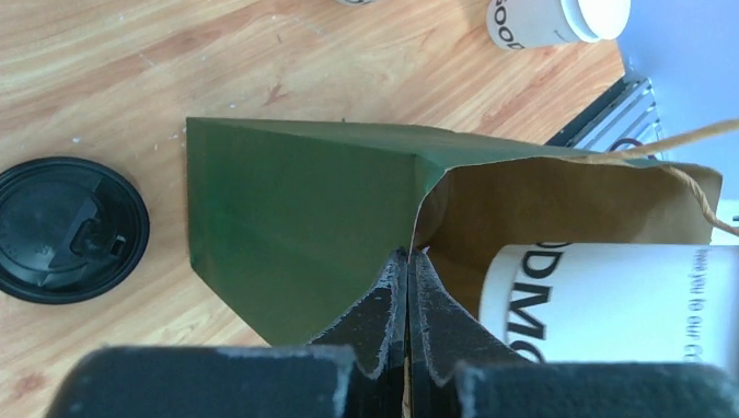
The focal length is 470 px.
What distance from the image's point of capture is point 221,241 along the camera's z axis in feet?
0.993

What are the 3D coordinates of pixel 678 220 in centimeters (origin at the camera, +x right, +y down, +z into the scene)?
(16.8, 0.6, 24.2)

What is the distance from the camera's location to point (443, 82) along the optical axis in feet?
1.615

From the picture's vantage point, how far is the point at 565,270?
0.654ft

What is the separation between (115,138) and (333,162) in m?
0.233

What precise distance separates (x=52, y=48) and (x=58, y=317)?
177mm

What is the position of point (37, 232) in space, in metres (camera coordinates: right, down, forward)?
(-0.205, 0.015, 0.312)

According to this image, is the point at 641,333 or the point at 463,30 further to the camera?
the point at 463,30

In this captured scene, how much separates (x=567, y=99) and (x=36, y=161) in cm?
56.6

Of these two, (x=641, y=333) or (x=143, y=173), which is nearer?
(x=641, y=333)

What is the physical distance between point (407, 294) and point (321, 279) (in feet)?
0.296

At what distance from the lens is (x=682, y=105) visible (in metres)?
0.692

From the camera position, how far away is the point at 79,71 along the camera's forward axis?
12.96 inches

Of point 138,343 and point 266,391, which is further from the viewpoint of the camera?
point 138,343

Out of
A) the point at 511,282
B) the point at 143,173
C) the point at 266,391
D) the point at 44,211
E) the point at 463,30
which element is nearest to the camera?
the point at 266,391

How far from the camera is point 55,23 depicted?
32.1cm

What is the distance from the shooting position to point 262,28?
0.390 m

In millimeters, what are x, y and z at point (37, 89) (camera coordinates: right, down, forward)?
(-211, -77, 319)

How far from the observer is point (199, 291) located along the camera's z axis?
37.9 cm

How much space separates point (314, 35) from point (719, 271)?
1.156 feet

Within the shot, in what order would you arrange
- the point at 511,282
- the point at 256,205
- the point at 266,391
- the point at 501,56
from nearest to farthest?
the point at 266,391, the point at 511,282, the point at 256,205, the point at 501,56

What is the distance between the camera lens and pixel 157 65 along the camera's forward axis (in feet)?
1.158

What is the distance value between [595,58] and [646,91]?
0.497 feet
